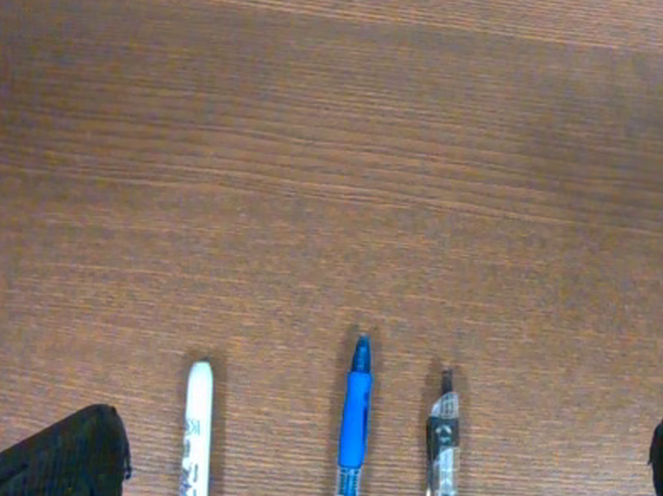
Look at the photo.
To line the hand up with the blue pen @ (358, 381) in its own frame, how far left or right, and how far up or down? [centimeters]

Move 1.8 centimeters left and 9.2 centimeters down.

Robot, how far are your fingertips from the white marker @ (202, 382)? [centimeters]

The white marker @ (202, 382) is 17.5 centimeters away.

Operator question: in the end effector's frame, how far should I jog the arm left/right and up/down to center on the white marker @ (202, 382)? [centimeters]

Shift 8.8 centimeters left and 9.2 centimeters down.

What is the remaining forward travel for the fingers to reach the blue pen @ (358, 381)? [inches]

Something like 4.8 inches.

